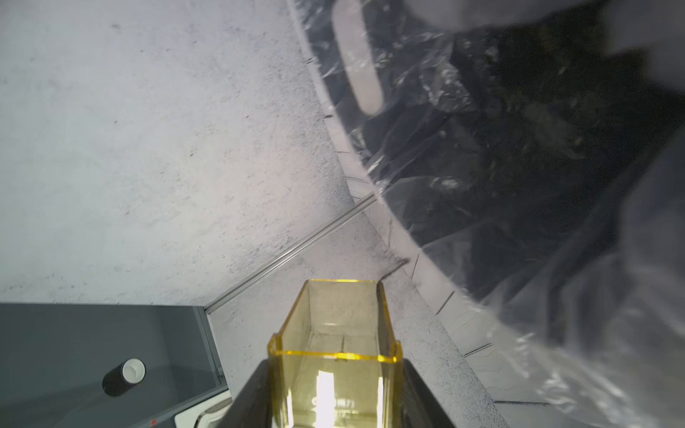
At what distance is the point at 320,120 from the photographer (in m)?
0.491

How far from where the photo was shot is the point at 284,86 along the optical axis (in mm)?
395

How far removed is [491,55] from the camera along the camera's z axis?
0.193m

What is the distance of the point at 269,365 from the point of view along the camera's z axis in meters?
0.083

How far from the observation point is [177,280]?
0.649 meters

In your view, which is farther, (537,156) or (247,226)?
(247,226)

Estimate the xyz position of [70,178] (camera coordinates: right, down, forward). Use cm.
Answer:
(-36.8, -6.4, 32.9)

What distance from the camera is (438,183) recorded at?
0.201 metres

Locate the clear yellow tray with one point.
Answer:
[334,334]

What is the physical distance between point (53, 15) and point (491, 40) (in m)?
0.387

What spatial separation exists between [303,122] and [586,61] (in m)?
0.392

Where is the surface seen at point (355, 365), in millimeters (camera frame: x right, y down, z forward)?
(6, 43, 80)

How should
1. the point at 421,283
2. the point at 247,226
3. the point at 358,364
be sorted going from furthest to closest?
1. the point at 421,283
2. the point at 247,226
3. the point at 358,364

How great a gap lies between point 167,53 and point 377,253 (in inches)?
27.75

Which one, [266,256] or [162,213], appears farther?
[266,256]

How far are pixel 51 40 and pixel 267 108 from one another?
0.235 meters

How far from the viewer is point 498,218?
17.5cm

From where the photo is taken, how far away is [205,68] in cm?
31.7
